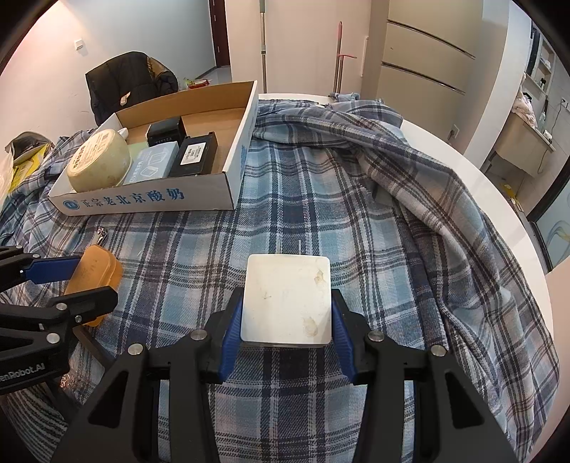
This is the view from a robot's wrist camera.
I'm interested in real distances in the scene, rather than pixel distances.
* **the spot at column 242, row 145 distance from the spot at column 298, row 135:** 7 cm.
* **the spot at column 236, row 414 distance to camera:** 9 cm.
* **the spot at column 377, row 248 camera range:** 14 cm.
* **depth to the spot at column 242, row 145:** 17 cm.
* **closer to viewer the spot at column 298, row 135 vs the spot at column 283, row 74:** The spot at column 298, row 135.
